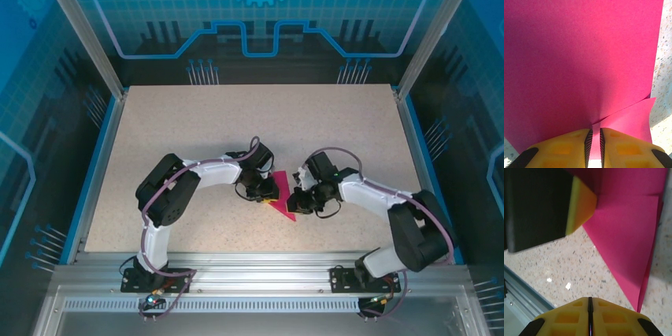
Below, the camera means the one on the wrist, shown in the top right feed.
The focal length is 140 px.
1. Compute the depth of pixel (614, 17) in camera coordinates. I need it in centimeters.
6.3
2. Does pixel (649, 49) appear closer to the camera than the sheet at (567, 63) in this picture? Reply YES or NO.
NO
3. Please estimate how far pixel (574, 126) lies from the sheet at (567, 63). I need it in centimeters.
4.0
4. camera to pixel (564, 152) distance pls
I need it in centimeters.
6.6
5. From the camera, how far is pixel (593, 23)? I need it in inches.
2.3
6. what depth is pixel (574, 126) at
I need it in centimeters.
8.2
